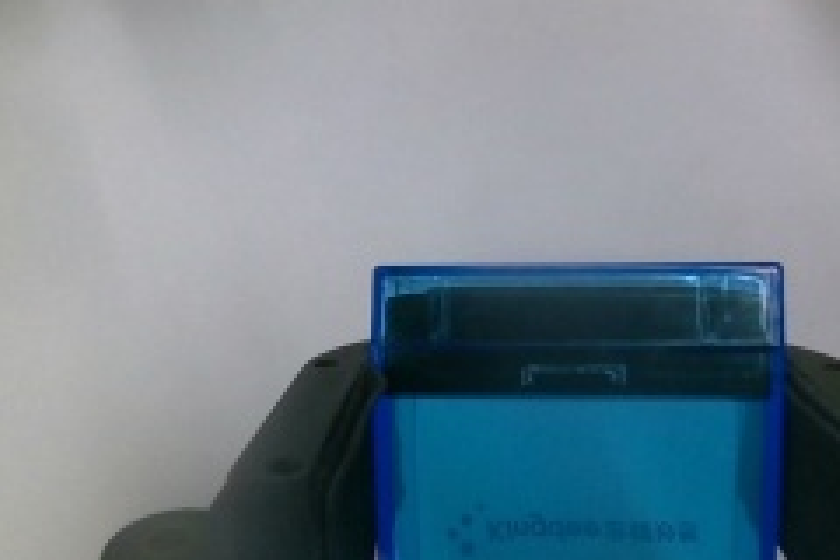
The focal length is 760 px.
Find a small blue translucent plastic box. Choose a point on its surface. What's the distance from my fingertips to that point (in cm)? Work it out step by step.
Where the fingertips would meet: at (563, 397), depth ≈ 11.2 cm
Small blue translucent plastic box: at (579, 414), depth ≈ 8.4 cm
Forward = object depth − fingertip depth = 8.4 − 11.2 = -2.8 cm
Right of the fingertips ≈ 0.0 cm
Down from the fingertips ≈ 0.0 cm
Total distance = √(forward² + right² + down²) = √((-2.8)² + 0.0² + 0.0²) = 2.8 cm
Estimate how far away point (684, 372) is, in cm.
8.4
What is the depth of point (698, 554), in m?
0.088
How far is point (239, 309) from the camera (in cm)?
22.2
